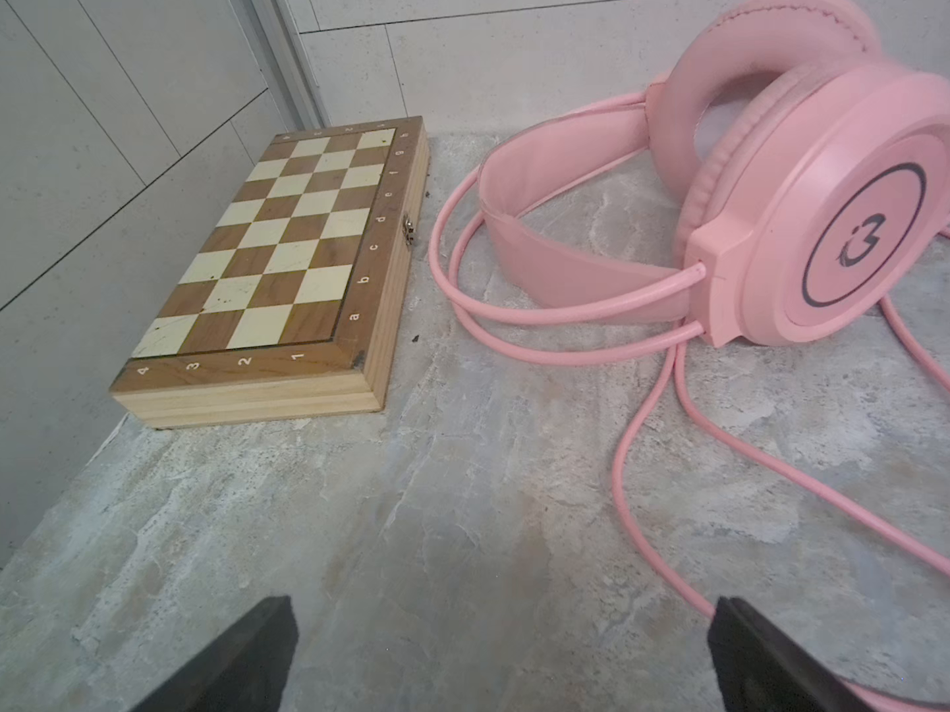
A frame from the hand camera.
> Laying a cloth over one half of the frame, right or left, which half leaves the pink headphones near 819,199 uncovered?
left
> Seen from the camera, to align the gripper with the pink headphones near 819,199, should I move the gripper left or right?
right
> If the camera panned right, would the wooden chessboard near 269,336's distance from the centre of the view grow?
yes
